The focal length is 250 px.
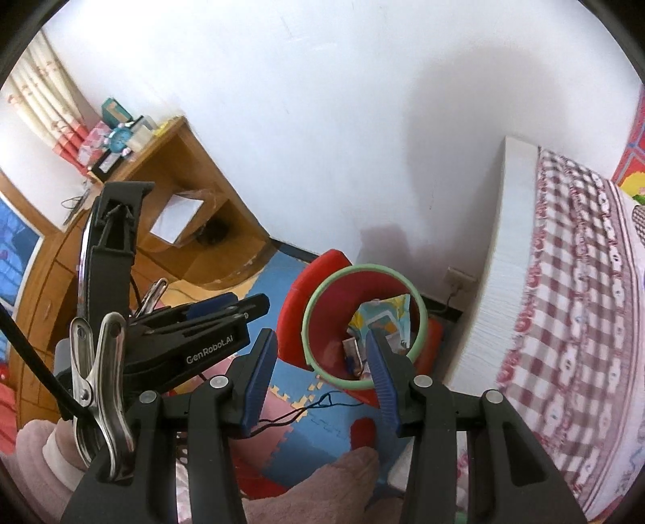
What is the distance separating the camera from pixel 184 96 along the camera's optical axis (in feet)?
1.57

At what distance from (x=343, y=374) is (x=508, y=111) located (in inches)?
23.67

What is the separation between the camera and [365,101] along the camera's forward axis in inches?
12.41

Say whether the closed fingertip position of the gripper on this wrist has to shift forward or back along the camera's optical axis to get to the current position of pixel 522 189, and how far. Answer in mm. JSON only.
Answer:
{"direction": "forward", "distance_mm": 52}

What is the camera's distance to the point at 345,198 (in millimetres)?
583

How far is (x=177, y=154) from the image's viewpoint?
736 mm

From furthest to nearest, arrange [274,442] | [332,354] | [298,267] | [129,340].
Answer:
[298,267]
[274,442]
[332,354]
[129,340]

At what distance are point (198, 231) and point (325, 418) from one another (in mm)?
849

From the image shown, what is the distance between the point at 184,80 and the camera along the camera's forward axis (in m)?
0.41

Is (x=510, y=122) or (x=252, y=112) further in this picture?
(x=252, y=112)

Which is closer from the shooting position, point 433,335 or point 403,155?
point 403,155

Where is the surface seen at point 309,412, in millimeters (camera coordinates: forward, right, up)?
(831, -51, -536)

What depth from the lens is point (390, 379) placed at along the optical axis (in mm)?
79

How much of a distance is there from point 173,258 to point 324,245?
82.2cm

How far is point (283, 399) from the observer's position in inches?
34.76

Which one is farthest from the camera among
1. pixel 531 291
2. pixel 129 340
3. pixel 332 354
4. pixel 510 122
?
pixel 332 354

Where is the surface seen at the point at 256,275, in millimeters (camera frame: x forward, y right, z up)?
(1210, -335, -23)

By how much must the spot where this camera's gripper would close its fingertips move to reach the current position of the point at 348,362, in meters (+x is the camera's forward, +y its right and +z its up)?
(0.480, 0.063, -0.201)

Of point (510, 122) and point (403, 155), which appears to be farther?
point (403, 155)

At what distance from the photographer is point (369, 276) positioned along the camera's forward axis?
52.0cm

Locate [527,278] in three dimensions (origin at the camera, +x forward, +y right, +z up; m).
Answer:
(0.146, 0.160, -0.006)

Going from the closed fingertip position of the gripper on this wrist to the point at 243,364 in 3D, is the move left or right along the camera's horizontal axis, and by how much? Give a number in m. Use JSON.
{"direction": "left", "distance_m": 0.031}

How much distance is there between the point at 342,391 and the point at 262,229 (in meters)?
0.76

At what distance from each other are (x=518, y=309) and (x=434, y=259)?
47.5cm

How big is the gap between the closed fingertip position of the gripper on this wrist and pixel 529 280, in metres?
0.16

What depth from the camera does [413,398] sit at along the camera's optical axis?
71 millimetres

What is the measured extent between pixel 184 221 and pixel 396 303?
84.2 cm
